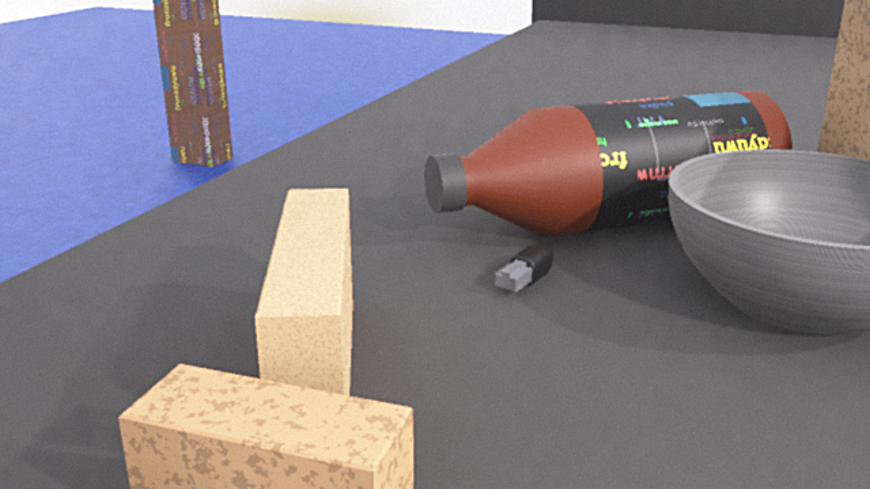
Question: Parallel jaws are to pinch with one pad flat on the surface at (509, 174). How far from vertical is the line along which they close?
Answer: approx. 70°

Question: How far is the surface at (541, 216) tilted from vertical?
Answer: approx. 27°

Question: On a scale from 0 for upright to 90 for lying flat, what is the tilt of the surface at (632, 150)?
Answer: approx. 31°

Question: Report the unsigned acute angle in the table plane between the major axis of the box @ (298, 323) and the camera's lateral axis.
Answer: approx. 86°

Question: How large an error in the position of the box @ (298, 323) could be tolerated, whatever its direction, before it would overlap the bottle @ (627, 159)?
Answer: approx. 3 in

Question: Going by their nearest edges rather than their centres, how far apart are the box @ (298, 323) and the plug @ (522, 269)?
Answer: approx. 3 in

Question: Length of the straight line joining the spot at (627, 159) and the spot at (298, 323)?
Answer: approx. 9 in

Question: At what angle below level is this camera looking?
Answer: approx. 23°

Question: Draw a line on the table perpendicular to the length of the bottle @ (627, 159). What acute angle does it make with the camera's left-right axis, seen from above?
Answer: approx. 71°

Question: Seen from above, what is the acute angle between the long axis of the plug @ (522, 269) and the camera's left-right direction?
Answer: approx. 56°

